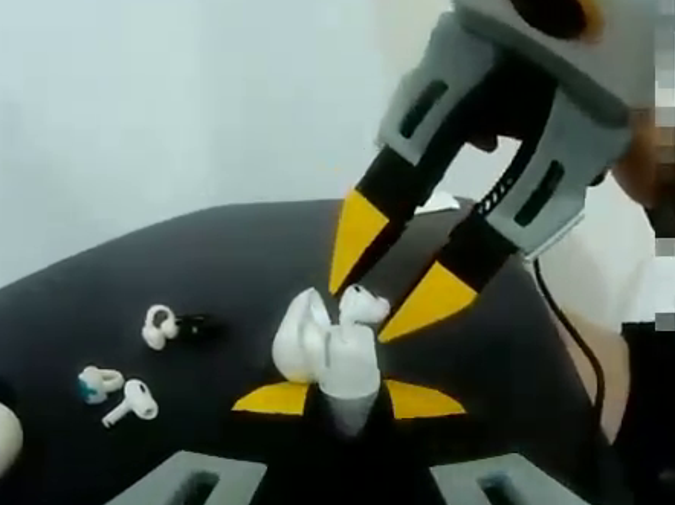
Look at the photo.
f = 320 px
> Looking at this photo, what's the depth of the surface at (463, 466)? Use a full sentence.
In camera coordinates, the surface at (463, 466) has a depth of 56 mm.
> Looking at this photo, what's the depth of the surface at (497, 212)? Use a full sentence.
In camera coordinates, the surface at (497, 212) has a depth of 104 mm.
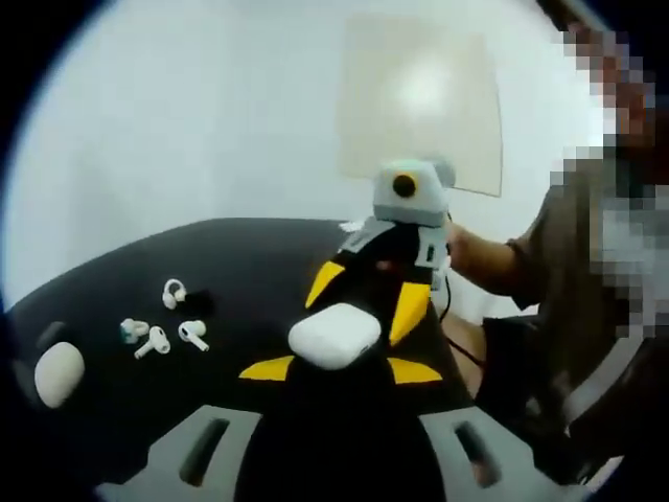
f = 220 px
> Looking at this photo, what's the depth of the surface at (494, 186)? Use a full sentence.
In camera coordinates, the surface at (494, 186) has a depth of 609 mm.
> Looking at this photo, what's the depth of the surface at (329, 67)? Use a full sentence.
In camera coordinates, the surface at (329, 67) has a depth of 557 mm.
